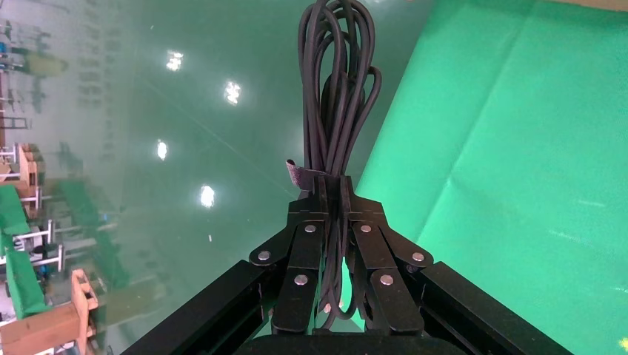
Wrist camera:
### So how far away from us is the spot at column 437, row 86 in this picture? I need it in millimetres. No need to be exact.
approx. 385 millimeters

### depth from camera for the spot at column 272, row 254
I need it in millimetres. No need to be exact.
approx. 109 millimeters

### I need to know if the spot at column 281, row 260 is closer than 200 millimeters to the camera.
yes

